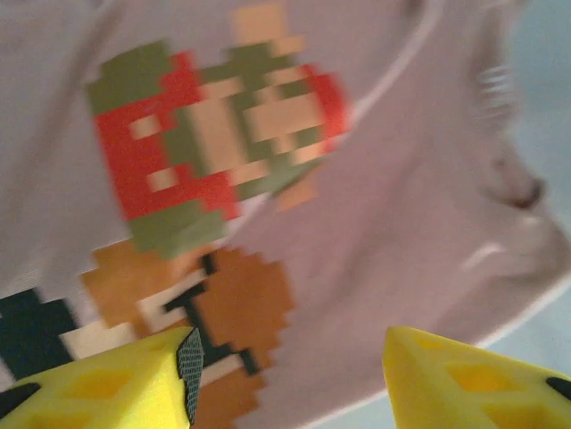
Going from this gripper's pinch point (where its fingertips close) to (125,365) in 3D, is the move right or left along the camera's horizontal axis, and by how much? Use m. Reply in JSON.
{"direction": "left", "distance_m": 0.035}

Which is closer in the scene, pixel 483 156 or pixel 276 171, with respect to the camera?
pixel 276 171

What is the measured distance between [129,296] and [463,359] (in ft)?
0.394

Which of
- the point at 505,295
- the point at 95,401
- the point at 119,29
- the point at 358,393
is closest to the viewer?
the point at 95,401

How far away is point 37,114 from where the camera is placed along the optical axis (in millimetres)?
141

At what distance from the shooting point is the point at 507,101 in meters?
0.211

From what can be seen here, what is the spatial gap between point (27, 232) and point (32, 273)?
17 mm

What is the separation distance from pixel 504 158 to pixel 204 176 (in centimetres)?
18.8

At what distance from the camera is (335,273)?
17.8 centimetres

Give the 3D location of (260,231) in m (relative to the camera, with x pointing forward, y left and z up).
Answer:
(0.165, 0.012, -0.008)

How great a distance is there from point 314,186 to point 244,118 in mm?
53

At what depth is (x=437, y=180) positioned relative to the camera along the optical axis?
0.620ft

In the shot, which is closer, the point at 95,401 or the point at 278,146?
the point at 95,401

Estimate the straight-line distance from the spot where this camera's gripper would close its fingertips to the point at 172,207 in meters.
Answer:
0.071

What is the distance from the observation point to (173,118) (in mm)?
132

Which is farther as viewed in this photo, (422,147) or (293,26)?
(422,147)

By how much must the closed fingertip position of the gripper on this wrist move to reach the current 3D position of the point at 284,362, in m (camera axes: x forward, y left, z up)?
(0.078, 0.002, -0.038)

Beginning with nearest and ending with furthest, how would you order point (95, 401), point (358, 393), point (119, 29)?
point (95, 401) < point (119, 29) < point (358, 393)

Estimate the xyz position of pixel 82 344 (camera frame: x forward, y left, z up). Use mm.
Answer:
(136, 79, -51)

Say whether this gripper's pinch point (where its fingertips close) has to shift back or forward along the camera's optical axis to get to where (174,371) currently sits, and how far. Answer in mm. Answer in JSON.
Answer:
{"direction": "back", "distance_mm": 18}

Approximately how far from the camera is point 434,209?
18.8cm

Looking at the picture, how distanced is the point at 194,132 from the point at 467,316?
0.170 m

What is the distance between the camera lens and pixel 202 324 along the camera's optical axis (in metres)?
0.157

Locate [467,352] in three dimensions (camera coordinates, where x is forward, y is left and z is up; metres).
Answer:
(0.074, -0.038, -0.029)

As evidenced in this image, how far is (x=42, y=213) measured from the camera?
0.464 feet

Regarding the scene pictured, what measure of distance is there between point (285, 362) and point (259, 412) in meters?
0.026

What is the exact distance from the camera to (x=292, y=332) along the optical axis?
6.79 inches
